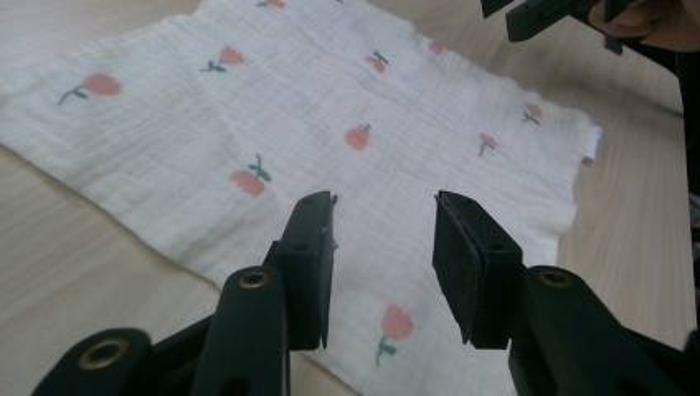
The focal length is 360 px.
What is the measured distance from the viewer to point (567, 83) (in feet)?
1.09

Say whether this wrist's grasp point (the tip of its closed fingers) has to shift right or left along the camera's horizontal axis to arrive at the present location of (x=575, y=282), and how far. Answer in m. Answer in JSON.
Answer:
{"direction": "right", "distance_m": 0.033}

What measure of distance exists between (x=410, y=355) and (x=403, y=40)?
0.819 ft

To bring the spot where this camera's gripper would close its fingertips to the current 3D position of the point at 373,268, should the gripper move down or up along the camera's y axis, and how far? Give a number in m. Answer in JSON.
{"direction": "down", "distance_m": 0.026}

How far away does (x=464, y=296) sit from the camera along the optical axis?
0.08m

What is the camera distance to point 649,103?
35.5 cm

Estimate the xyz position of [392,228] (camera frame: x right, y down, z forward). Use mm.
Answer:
(22, 16, 189)

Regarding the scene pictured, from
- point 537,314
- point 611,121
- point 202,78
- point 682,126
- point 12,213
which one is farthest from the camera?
point 682,126

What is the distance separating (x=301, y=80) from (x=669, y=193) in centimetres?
29.1

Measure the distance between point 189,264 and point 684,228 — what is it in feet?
1.06

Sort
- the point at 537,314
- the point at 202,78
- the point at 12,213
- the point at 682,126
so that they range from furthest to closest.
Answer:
the point at 682,126 > the point at 202,78 > the point at 12,213 > the point at 537,314

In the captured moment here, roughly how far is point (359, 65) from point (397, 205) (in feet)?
0.40

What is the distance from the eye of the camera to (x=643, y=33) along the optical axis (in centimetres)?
27.8

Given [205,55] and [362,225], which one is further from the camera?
[205,55]

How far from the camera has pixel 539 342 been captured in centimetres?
6.1

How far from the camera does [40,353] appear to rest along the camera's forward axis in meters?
0.12

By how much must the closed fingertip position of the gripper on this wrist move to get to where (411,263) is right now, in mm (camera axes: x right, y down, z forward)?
(21, 25, 67)

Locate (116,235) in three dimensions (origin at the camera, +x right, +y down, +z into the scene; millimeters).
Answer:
(-99, 16, 151)

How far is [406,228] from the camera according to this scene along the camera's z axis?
192mm

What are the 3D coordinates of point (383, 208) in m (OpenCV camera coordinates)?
(0.018, 0.006, 0.195)

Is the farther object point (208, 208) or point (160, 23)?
point (160, 23)

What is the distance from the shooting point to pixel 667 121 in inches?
13.45

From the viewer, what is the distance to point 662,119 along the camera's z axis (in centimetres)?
34.2

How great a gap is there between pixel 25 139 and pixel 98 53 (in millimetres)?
70

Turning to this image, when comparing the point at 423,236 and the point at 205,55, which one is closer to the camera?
the point at 423,236

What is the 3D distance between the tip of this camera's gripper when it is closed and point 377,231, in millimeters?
73

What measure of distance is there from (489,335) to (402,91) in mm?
212
